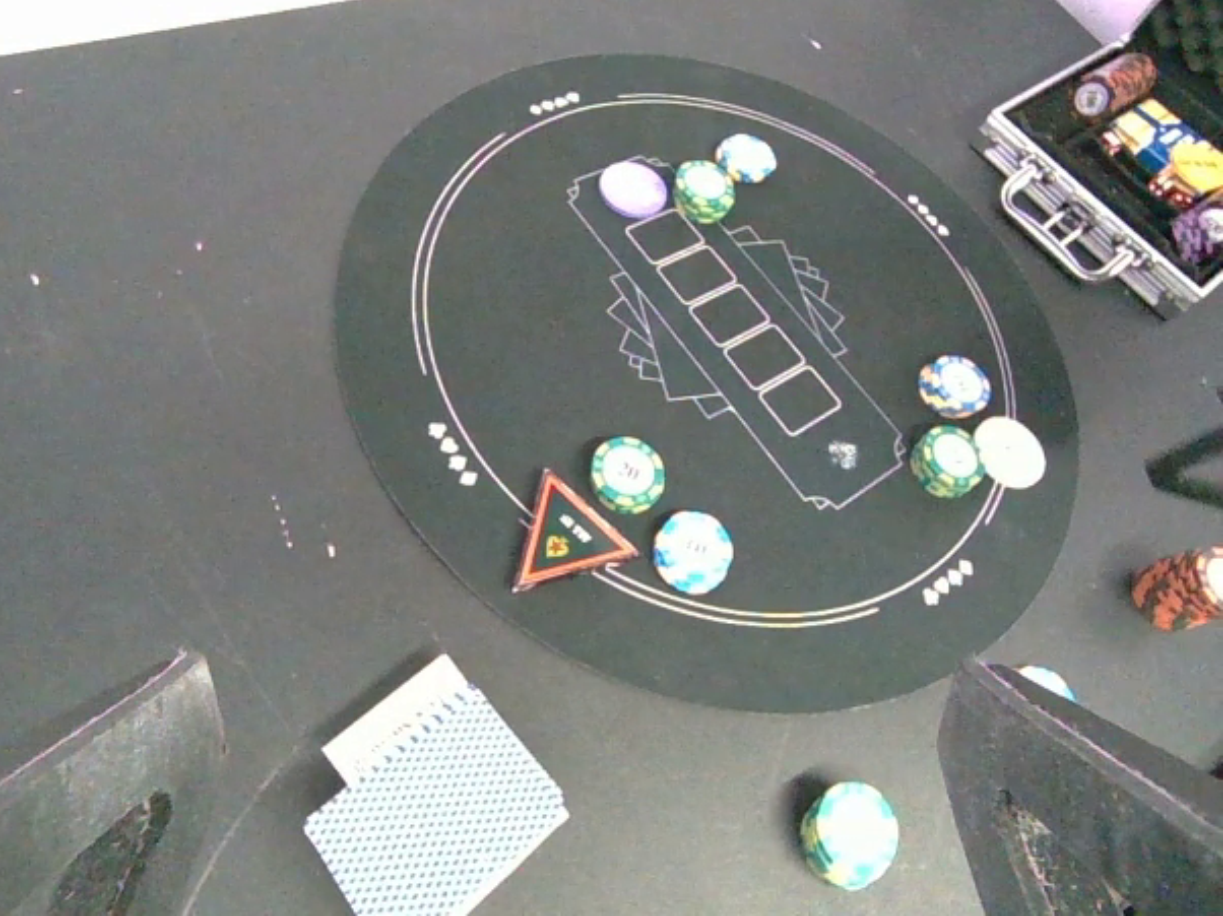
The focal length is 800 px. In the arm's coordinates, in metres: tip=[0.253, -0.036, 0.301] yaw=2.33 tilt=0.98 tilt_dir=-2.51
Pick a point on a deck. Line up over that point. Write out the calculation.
Deck: at (437, 791)
Going straight down, the gripper lands at: (461, 831)
Offset right in the picture ~ -0.010 m
Offset up in the picture ~ 0.015 m
Picture right, in the arm's axes = (cos(yaw), sin(yaw)) = (cos(2.33), sin(2.33)) = (-0.688, 0.725)
Picture up, in the arm's axes = (-sin(yaw), cos(yaw)) = (-0.725, -0.688)
Move = offset right * picture right + offset up * picture up = -0.010 * (-0.688, 0.725) + 0.015 * (-0.725, -0.688) = (-0.004, -0.018) m
New position = tip + move = (0.253, -0.036) + (-0.004, -0.018) = (0.249, -0.054) m
Distance to move = sqrt((-0.004)**2 + (-0.018)**2) = 0.018 m
Lined up already (within 0.02 m)? 0.018 < 0.02, so yes
